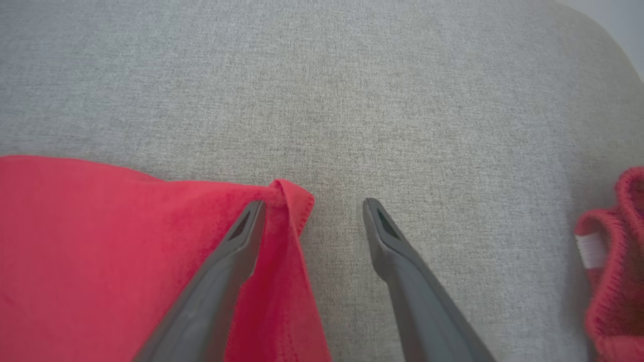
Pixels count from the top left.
[request] Say the depth of the spot at (x=143, y=271).
A) 19.3 centimeters
B) 5.0 centimeters
C) 9.9 centimeters
[reply] C)
[request] How far is the spot at (x=228, y=70) from where the picture was taken?
A) 5.0 centimeters
B) 13.9 centimeters
C) 3.0 centimeters
D) 8.3 centimeters
[reply] B)
[request] In this picture, how far from the camera is the spot at (x=441, y=81)?
A) 10.0 centimeters
B) 15.0 centimeters
[reply] B)
